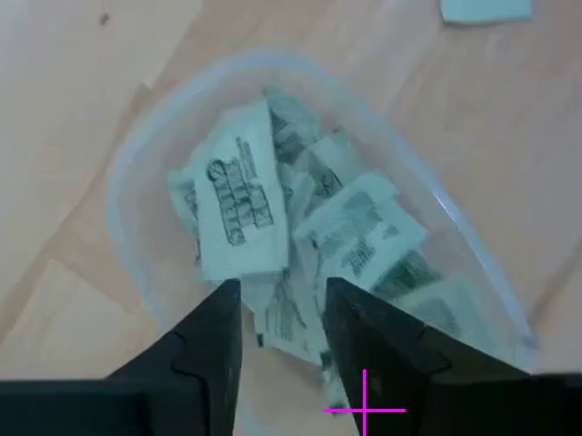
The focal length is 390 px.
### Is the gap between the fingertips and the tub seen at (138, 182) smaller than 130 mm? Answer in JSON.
{"result": true}

